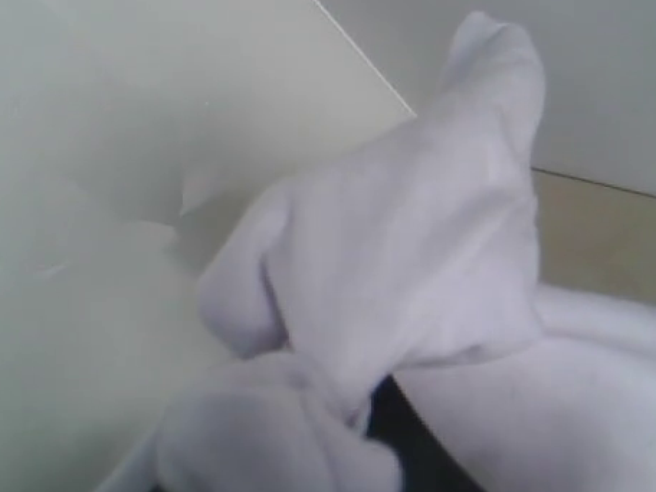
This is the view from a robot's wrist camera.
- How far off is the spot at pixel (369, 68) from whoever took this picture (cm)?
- Roughly 99.7 cm.
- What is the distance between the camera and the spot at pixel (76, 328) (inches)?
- Estimated at 34.1 in.
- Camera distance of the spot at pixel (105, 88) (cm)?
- Somewhere near 82.1 cm.
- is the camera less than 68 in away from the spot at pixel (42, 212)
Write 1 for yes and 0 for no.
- 1
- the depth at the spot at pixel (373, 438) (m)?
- The depth is 0.091 m.
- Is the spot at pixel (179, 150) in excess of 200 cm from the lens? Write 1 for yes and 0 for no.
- 0
